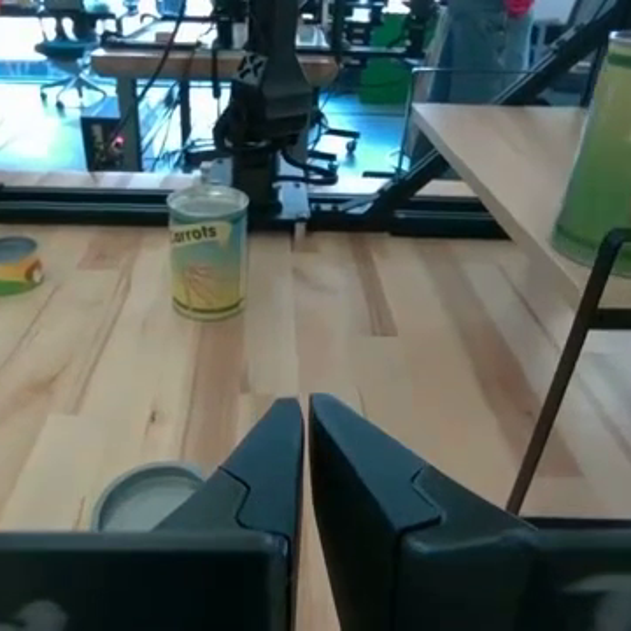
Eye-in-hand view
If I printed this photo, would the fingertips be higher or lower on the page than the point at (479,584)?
Higher
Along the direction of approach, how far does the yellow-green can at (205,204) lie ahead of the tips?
14.7 in
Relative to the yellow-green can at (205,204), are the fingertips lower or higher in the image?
Lower
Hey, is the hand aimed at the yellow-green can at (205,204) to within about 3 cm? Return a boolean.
False
